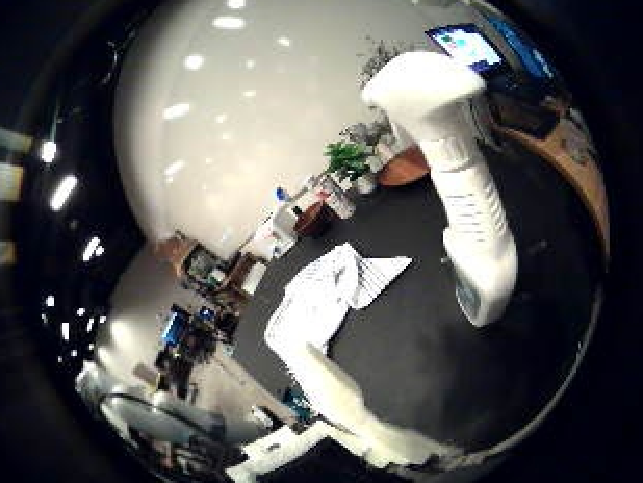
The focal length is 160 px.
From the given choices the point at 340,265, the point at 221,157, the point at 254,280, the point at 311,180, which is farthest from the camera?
the point at 254,280

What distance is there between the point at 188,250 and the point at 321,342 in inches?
97.74

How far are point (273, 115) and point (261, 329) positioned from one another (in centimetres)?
98.8

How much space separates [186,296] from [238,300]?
435.8 centimetres

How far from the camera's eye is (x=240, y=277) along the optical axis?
4.783ft

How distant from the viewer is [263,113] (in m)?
0.645

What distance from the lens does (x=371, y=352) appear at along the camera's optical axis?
0.229 m

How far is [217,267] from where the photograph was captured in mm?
1564

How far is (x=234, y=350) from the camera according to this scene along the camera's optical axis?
22.19 inches

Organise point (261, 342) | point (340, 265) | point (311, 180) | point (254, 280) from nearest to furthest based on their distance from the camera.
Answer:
point (340, 265), point (261, 342), point (311, 180), point (254, 280)

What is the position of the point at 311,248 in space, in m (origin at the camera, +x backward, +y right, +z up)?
(-0.667, -0.044, -0.031)

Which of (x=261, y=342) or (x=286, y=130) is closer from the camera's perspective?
(x=261, y=342)

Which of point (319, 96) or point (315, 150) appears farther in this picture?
point (315, 150)

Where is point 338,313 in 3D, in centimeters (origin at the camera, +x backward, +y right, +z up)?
(-32.9, 3.7, -15.8)

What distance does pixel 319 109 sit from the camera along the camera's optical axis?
1.937ft

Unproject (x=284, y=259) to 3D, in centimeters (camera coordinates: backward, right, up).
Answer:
(-82.3, -19.8, -9.5)

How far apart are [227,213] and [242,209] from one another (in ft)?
0.731

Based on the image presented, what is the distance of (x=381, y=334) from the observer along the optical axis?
24.1 centimetres

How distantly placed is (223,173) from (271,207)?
0.458 meters

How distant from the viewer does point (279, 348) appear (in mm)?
374

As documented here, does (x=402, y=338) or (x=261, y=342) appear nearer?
(x=402, y=338)

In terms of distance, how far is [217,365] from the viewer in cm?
220.0

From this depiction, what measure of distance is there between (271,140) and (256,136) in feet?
0.320
